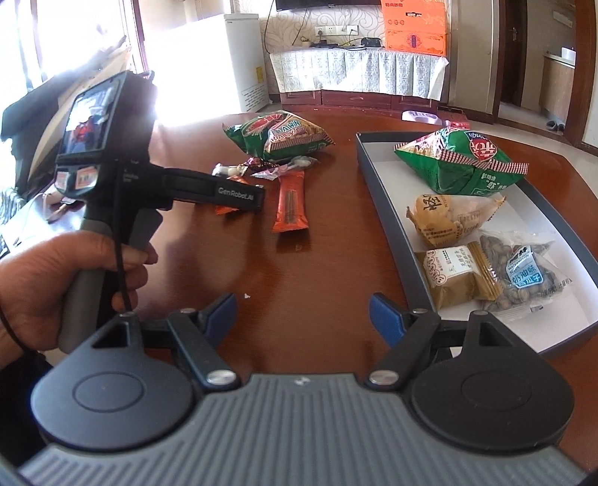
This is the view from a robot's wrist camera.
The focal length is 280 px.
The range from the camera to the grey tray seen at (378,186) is 253 millimeters.
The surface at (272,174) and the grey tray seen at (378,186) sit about 121 millimeters from each other.
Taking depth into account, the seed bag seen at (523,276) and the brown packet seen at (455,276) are 64 millimeters apart.
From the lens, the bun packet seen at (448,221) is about 187 millimeters away.
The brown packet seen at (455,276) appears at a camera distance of 160 millimeters.
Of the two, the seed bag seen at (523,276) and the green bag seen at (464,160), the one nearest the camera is the seed bag.
